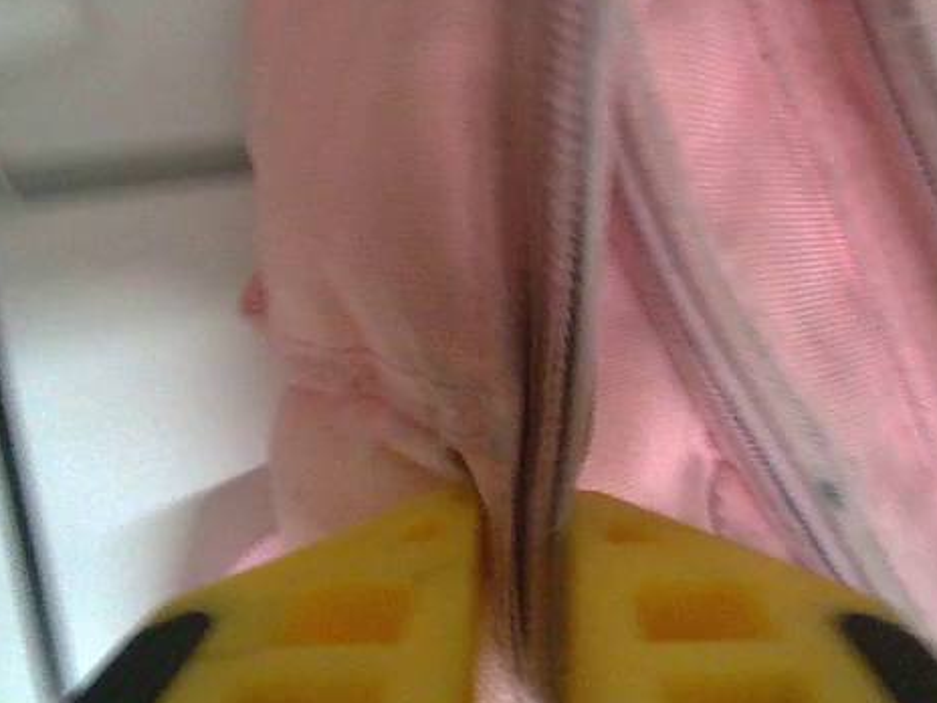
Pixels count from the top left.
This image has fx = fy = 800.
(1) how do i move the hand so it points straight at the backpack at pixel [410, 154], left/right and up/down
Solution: left: 0.014 m, up: 0.037 m
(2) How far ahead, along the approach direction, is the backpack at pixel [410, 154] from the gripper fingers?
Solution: about 0.026 m
